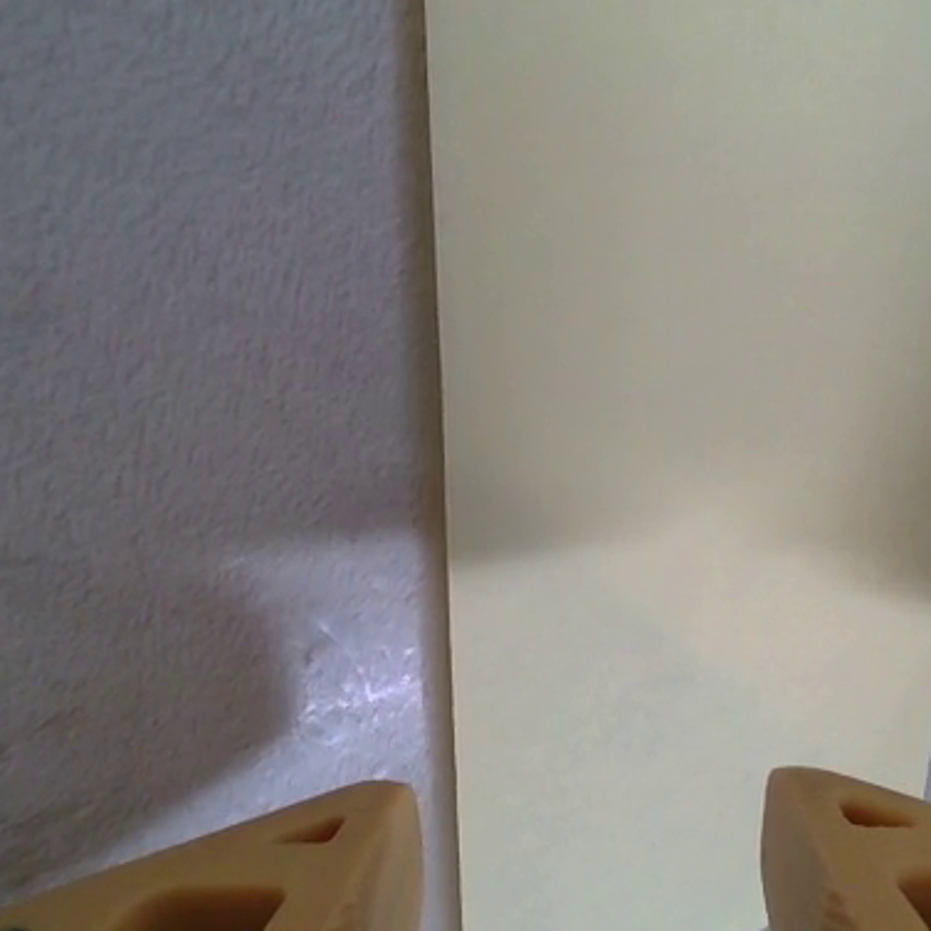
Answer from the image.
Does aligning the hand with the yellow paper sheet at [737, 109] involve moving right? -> Yes
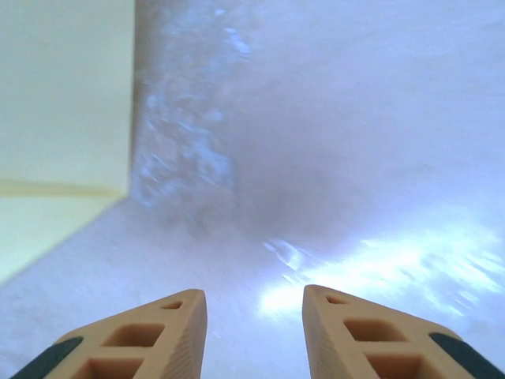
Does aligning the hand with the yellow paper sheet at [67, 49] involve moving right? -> No
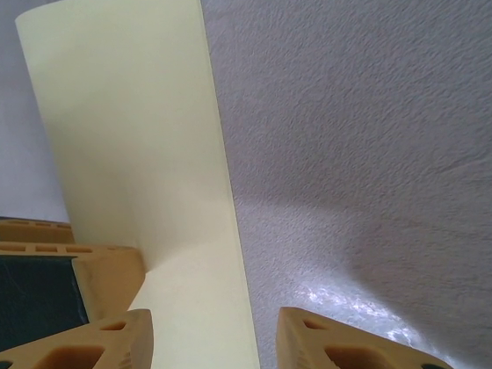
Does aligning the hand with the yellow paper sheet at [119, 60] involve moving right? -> No
